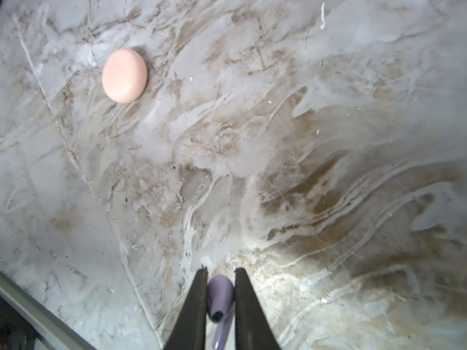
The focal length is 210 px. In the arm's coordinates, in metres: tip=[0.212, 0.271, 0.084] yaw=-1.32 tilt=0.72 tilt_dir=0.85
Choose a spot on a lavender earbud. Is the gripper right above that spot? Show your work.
Lavender earbud: at (220, 294)
Where the gripper would land: (219, 279)
Offset right in the image ≈ 0.004 m
Offset up in the image ≈ -0.002 m
Image right, in the arm's axes = (cos(yaw), sin(yaw)) = (cos(-1.32), sin(-1.32)) = (0.248, -0.969)
Image up, in the arm's axes = (-sin(yaw), cos(yaw)) = (0.969, 0.248)
Move = offset right · image right + offset up · image up = 0.004 · (0.248, -0.969) + (-0.002) · (0.969, 0.248) = (-0.001, -0.004) m
Goal = tip + move = (0.212, 0.271) + (-0.001, -0.004) = (0.211, 0.267) m
Length of the move = √((-0.001)² + (-0.004)²) = 0.004 m
Lined up (within 0.02 m)? 0.004 < 0.02, so yes
